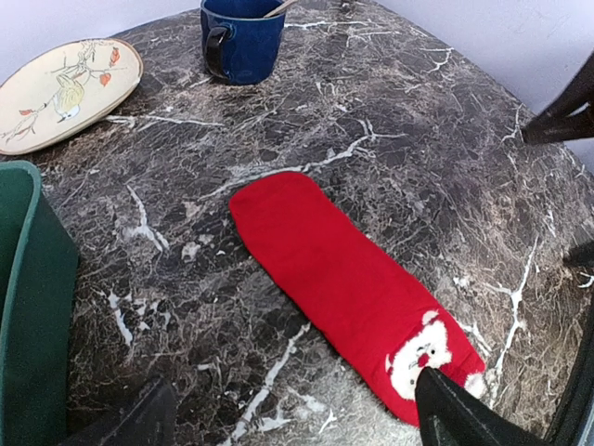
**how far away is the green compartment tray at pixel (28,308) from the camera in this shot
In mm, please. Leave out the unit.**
121

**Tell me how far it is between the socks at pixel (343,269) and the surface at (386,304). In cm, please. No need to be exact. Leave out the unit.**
4

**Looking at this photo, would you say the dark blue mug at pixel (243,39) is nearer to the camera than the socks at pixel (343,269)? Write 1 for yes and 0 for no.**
0

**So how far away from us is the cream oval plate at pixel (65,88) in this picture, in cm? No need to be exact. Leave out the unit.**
28

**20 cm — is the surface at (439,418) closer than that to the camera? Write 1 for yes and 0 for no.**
1

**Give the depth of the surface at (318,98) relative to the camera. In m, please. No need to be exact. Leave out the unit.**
0.33

